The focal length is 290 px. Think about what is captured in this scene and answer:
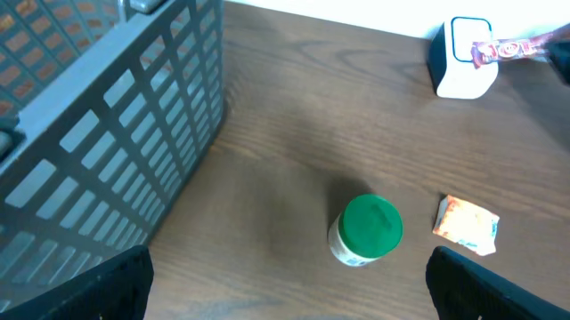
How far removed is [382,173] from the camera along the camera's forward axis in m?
0.434

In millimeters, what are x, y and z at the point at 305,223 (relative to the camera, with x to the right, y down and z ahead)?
(25, 85, 391)

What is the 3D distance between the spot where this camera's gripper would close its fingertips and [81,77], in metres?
0.145

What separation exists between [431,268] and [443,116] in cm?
47.0

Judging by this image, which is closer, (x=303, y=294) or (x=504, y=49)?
(x=303, y=294)

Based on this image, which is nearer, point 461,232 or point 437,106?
point 461,232

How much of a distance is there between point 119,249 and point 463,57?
1.812 feet

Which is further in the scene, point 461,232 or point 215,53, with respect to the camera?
point 461,232

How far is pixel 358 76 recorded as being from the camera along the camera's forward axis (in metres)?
0.524

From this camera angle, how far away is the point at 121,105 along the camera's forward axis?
18.8cm

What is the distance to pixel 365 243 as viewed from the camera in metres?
0.302

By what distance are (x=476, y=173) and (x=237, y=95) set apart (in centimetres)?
40.0

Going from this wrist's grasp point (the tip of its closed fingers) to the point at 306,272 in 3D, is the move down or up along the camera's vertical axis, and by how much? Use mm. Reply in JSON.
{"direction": "down", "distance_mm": 107}

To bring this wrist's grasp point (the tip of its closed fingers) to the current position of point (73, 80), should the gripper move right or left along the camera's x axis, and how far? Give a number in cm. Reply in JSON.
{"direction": "left", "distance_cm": 11.2}

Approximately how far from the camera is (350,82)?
1.692 ft

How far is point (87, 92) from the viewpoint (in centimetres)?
15.3

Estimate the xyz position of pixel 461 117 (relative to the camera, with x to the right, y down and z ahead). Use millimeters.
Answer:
(301, -74, 496)

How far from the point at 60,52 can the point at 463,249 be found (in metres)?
0.601

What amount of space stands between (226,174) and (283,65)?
0.235 m

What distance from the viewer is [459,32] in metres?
0.480

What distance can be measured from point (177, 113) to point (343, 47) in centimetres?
39.7

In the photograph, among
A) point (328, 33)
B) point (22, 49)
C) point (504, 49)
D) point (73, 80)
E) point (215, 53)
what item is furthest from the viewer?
point (328, 33)

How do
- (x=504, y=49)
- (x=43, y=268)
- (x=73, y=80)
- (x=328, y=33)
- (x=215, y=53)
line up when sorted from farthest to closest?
1. (x=328, y=33)
2. (x=504, y=49)
3. (x=215, y=53)
4. (x=43, y=268)
5. (x=73, y=80)

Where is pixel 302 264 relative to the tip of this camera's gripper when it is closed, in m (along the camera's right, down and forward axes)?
(0.020, 0.098, 0.271)

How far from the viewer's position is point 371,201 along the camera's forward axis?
1.059 ft

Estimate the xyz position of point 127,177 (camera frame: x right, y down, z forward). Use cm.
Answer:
(-12.8, 1.4, 23.2)

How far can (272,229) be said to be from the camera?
0.384 m
